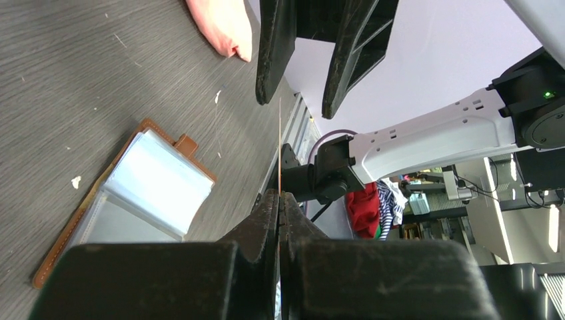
[request] What's the camera depth reading for the point at (30,191)?
(A) 19.5 centimeters
(B) 12.1 centimeters
[reply] (A) 19.5 centimeters
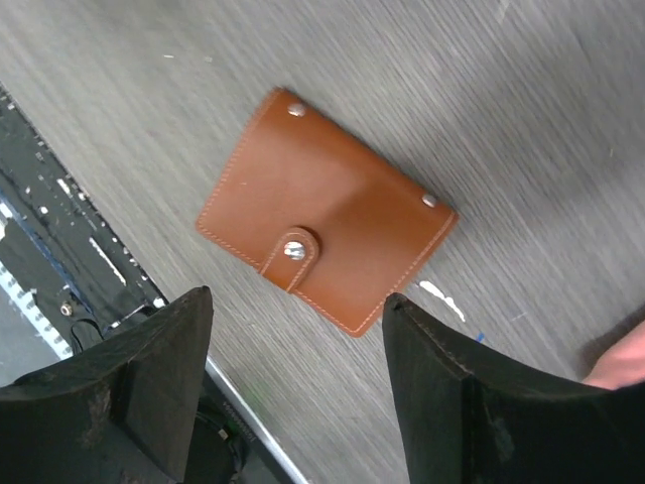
[request] What's the camera depth reading for the point at (432,151)?
(A) 43.7 centimeters
(B) 9.1 centimeters
(C) 96.1 centimeters
(D) 19.9 centimeters
[reply] (D) 19.9 centimeters
